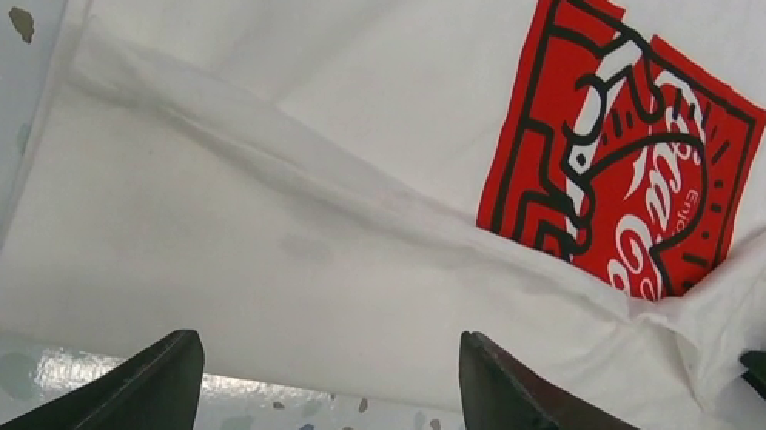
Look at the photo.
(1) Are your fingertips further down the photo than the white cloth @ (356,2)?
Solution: Yes.
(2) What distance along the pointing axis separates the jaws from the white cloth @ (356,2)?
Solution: Approximately 19.2 cm.
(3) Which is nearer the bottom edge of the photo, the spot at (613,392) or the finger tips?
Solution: The spot at (613,392).
